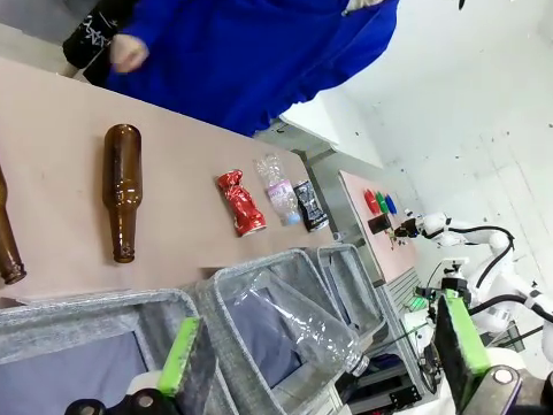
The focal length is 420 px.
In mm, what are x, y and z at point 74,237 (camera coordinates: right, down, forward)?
(-244, 36, 461)

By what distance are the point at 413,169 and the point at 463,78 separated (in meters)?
0.889

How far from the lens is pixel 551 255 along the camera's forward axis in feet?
8.766

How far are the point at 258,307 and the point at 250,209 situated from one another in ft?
0.604

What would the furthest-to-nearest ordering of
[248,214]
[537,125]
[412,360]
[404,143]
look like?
[404,143]
[537,125]
[412,360]
[248,214]

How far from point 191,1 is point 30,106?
1.392 ft

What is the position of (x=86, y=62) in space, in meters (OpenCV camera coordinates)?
(-0.709, -0.530, 1.374)

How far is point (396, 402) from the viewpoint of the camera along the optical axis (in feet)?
6.275

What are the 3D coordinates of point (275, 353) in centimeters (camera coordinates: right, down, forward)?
(-0.4, 25.2, 69.3)

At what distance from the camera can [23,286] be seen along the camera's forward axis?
1.225 ft

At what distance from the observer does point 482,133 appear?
3.003 metres

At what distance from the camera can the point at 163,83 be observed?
853mm

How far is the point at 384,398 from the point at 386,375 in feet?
1.005

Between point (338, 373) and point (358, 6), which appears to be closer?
point (338, 373)

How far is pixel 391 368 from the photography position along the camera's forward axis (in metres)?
2.331

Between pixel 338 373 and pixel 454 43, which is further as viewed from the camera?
pixel 454 43

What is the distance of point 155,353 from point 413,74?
318.1 cm

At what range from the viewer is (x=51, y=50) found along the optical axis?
154.1 cm

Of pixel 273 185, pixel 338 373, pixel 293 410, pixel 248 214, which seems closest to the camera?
pixel 293 410

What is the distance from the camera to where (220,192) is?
0.792 metres

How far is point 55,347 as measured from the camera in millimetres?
369

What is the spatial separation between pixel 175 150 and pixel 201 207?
114 millimetres

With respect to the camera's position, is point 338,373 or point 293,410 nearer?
point 293,410
